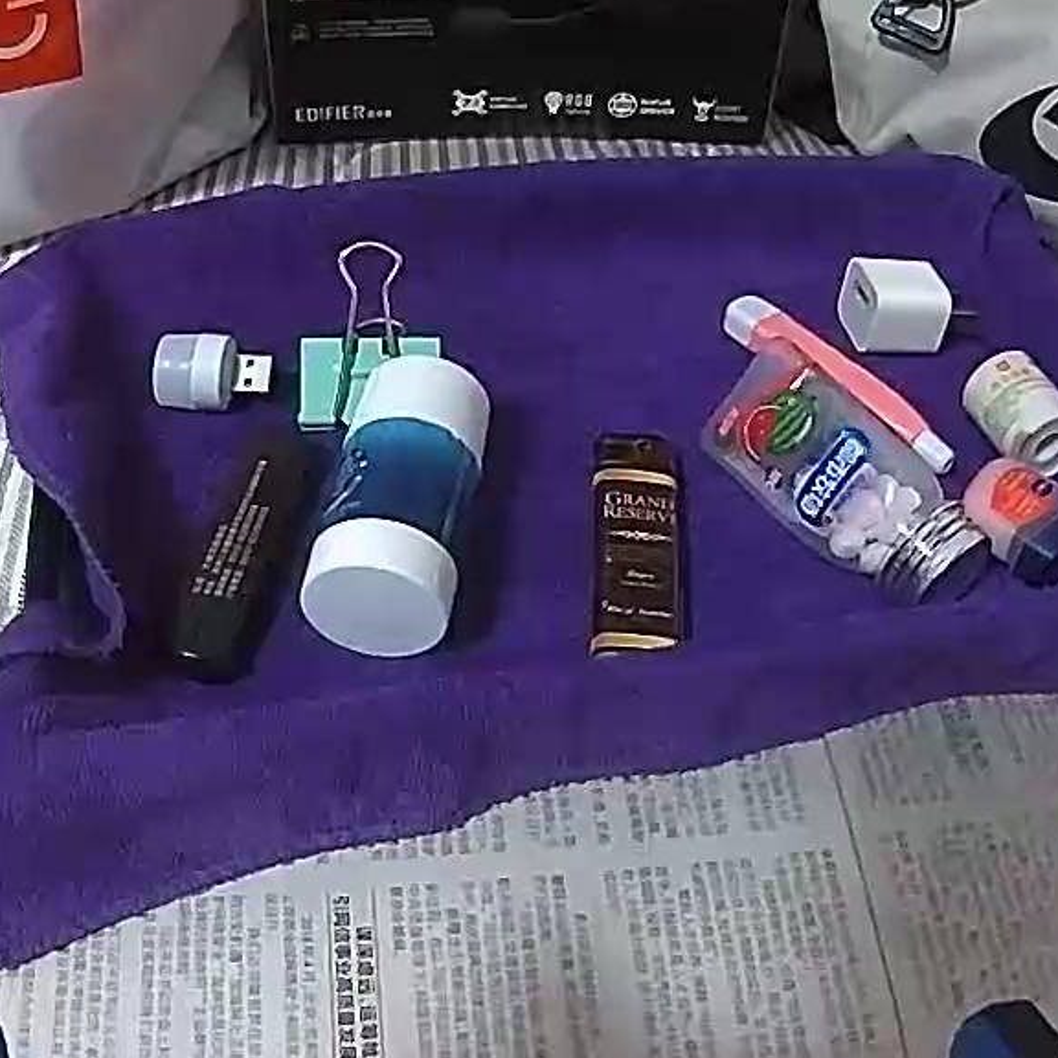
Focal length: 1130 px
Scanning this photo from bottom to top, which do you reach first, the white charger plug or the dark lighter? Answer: the dark lighter
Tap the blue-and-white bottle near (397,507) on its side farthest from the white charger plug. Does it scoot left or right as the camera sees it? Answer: right
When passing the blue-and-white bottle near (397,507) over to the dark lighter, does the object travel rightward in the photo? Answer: yes
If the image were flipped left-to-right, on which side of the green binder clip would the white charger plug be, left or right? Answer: left
